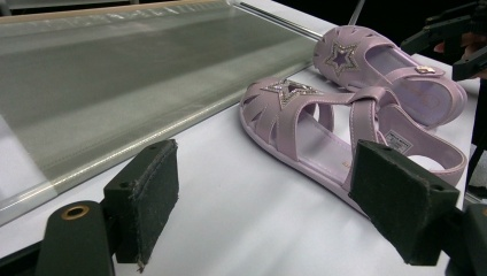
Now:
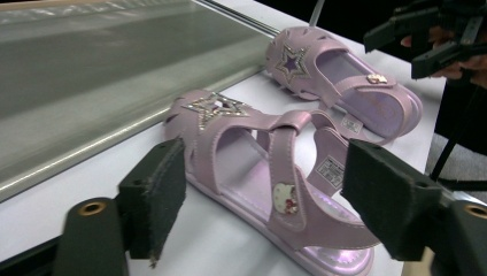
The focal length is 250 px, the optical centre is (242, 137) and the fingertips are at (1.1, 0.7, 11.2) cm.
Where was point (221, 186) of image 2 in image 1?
[298, 154]
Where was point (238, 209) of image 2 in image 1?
[314, 173]
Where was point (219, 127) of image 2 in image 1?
[300, 103]
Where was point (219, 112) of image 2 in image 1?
[297, 92]
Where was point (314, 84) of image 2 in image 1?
[363, 76]
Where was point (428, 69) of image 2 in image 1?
[468, 72]
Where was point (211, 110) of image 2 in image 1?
[289, 91]
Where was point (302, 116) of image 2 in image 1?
[378, 90]
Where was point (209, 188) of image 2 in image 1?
[288, 156]
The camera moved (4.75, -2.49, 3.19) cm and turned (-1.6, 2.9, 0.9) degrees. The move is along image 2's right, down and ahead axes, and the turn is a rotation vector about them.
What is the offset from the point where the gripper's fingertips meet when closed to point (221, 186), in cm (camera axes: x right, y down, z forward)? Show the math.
In image 1: (298, 154)
Lens distortion: small
Corrected for the turn = (298, 154) rotated by (1.6, -2.9, -0.9) degrees = (285, 146)
Disparity in x = 285 - 221 = 64 px
Pixels from centre = 285 - 242 = 43 px
Depth = (focal length × move right - pixels from centre × move ahead) / disparity = (250 × 4.75 - 43 × 3.19) / 64 = (1187.5 - 137.17) / 64 = 1050.33 / 64 = 16.4 cm
Right of the camera = (x - centre x) × depth / focal length = (221 - 242) × 16.4 / 250 = -1.4 cm
Down from the camera = (y - centre y) × depth / focal length = (186 - 137) × 16.4 / 250 = 3.2 cm
From the fingertips = (right, down, depth) - fingertips = (-1.4, 3.2, 16.4) - (1.1, 0.7, 11.2) = (-2.5, 2.5, 5.2) cm
Would the fingertips close on that exact spot? no
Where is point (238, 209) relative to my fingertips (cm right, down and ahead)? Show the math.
In image 1: (314, 173)
Lens distortion: small
Corrected for the turn = (314, 173) rotated by (1.6, -2.9, -0.9) degrees = (301, 164)
Disparity in x = 301 - 238 = 63 px
Pixels from centre = 301 - 242 = 59 px
Depth = (focal length × move right - pixels from centre × move ahead) / disparity = (250 × 4.75 - 59 × 3.19) / 63 = (1187.5 - 188.21) / 63 = 999.29 / 63 = 15.9 cm
Right of the camera = (x - centre x) × depth / focal length = (238 - 242) × 15.9 / 250 = -0.3 cm
Down from the camera = (y - centre y) × depth / focal length = (209 - 137) × 15.9 / 250 = 4.6 cm
From the fingertips = (right, down, depth) - fingertips = (-0.3, 4.6, 15.9) - (1.1, 0.7, 11.2) = (-1.4, 3.9, 4.7) cm
Would the fingertips close on that exact spot? no
